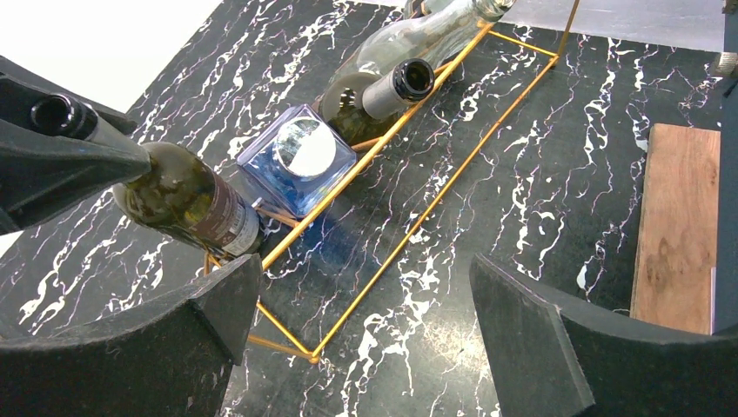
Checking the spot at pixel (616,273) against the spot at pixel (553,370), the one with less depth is the spot at pixel (553,370).
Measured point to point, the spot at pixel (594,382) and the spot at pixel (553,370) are 0.015 m apart.
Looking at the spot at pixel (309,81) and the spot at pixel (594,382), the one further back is the spot at pixel (309,81).
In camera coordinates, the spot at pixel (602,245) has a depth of 0.405 m.
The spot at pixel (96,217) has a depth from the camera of 0.569 m.
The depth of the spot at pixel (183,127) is 0.619 m.
